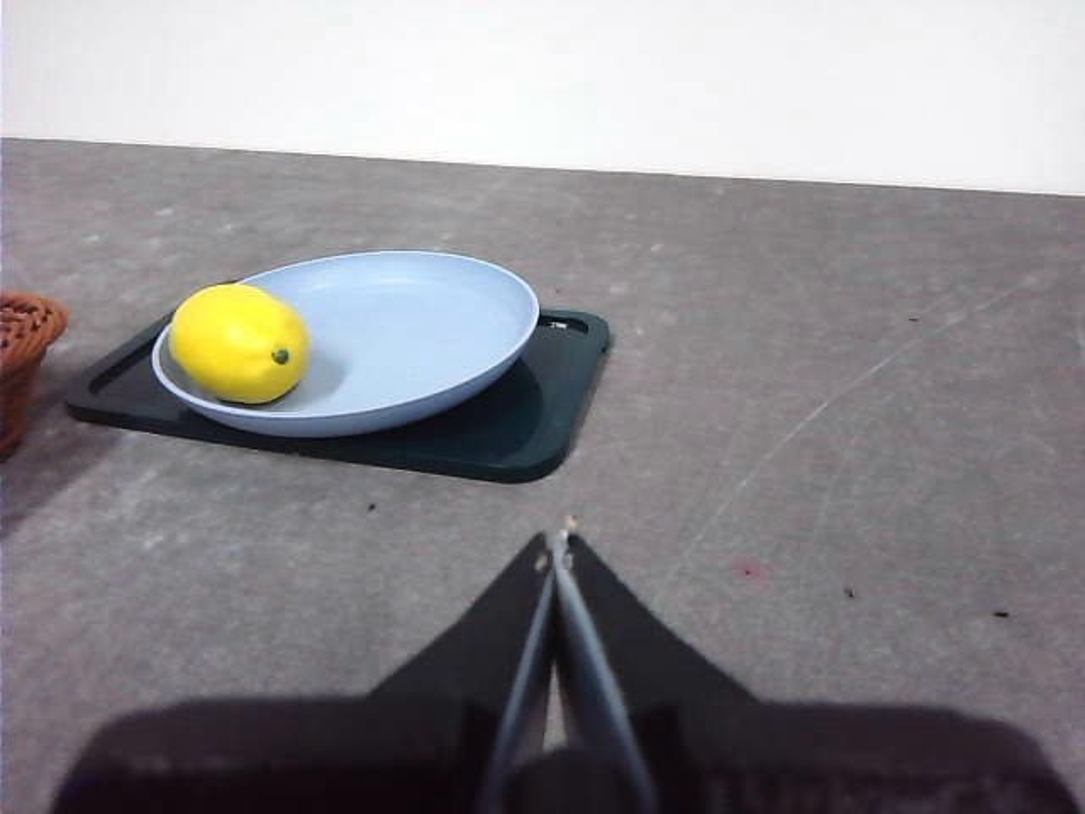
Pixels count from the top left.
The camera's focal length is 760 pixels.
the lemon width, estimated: 2.6 inches.
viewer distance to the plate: 17.7 inches.
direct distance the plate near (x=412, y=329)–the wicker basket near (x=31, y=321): 7.3 inches.
